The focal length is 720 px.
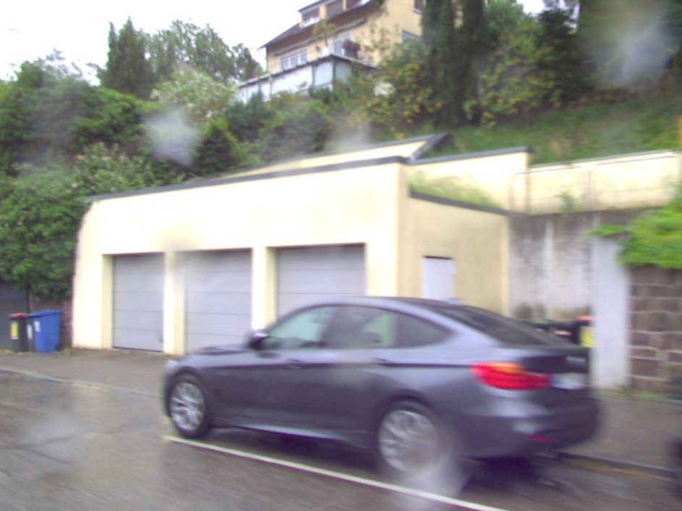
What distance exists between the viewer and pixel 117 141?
2185 cm

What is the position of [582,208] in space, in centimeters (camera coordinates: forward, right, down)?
(1548, 520, -99)

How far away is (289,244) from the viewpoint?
1406 cm

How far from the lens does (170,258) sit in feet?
53.9

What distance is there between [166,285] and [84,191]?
438cm

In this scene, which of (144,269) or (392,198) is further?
(144,269)

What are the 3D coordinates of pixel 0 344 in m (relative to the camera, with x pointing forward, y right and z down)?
(22.22, -10.32, 2.65)

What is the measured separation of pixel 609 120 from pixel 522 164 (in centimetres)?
343

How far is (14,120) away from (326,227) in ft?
37.9

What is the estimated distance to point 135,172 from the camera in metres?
19.4

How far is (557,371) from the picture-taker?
217 inches

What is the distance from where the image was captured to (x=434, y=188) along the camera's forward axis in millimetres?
14207

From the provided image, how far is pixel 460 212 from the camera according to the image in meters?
14.0

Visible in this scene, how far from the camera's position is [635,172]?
14.8 meters

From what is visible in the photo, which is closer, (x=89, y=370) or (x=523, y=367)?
(x=523, y=367)

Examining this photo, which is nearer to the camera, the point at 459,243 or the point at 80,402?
the point at 459,243

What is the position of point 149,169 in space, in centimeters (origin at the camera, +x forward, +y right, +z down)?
(1978, -515, -227)

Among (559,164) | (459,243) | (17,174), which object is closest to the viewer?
(459,243)

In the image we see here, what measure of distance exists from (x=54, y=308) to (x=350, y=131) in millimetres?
11211

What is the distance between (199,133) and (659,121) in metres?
12.2

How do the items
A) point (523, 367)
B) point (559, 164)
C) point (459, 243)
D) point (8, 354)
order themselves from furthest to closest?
point (8, 354) > point (559, 164) > point (459, 243) > point (523, 367)

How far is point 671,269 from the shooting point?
368 inches

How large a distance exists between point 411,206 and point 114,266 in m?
9.03
